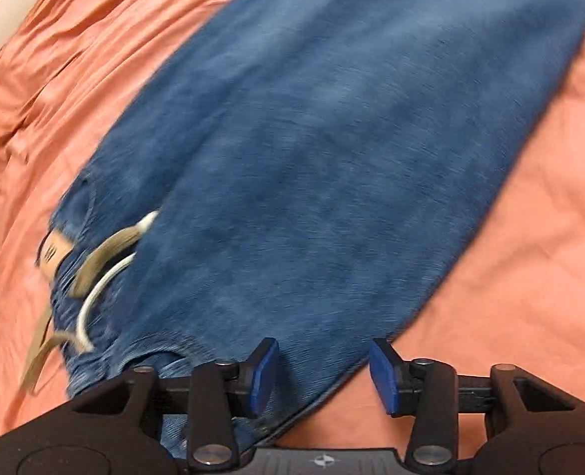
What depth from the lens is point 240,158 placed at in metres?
0.212

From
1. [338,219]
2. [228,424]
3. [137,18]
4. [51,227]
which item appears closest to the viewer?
[228,424]

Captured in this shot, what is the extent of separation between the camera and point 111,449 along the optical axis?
5.6cm

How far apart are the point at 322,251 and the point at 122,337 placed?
0.124m

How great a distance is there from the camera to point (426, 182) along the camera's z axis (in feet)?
0.555

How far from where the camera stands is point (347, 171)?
0.616ft

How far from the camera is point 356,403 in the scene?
0.146 metres

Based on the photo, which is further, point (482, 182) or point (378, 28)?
point (378, 28)

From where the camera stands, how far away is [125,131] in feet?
1.151

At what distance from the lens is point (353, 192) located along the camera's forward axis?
18.2 centimetres

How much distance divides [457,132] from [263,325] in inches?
5.35

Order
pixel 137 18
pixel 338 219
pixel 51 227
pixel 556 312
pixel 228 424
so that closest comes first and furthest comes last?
pixel 228 424 → pixel 556 312 → pixel 338 219 → pixel 51 227 → pixel 137 18

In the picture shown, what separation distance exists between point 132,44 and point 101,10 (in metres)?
0.362

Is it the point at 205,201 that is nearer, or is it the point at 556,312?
the point at 556,312

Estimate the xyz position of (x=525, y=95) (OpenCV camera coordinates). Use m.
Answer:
(0.123, -0.079, 0.161)

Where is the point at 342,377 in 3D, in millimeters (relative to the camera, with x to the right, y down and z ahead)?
(21, 60, 150)

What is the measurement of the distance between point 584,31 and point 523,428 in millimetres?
238

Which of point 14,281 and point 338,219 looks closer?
point 338,219

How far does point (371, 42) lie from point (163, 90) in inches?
9.39

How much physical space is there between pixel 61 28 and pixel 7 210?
53.2 centimetres

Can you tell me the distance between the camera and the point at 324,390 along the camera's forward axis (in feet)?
0.490

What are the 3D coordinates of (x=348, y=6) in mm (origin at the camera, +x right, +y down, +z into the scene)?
(42, -192, 262)

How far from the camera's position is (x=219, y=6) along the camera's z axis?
404 mm
